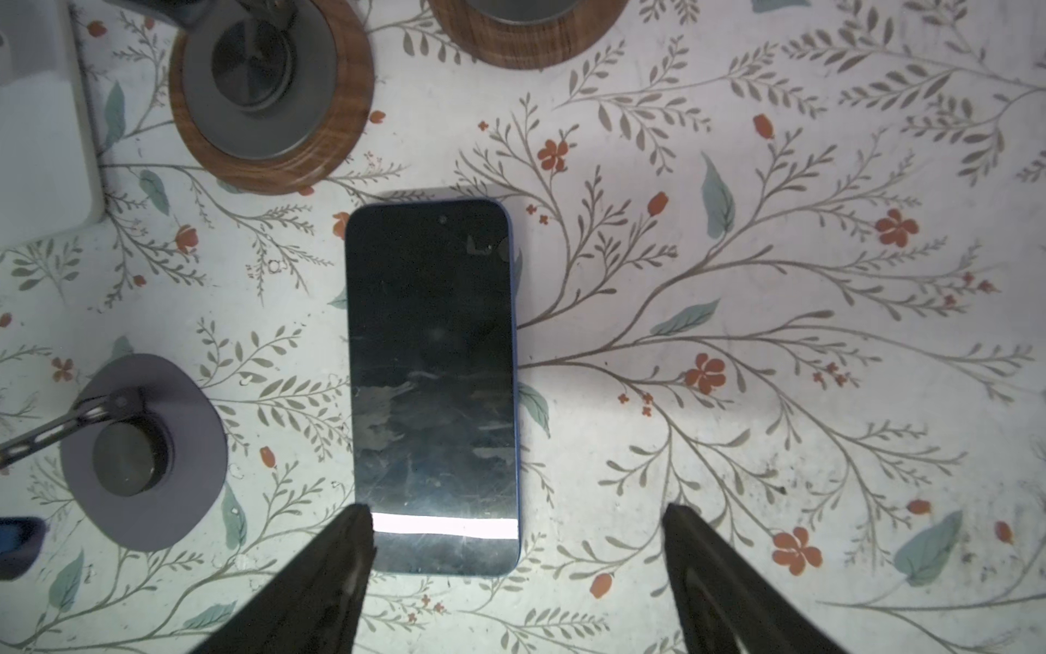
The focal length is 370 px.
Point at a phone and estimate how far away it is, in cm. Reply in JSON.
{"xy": [426, 253], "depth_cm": 15.0}
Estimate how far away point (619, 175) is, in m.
0.15
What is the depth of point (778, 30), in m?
0.15
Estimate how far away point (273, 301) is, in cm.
16.5
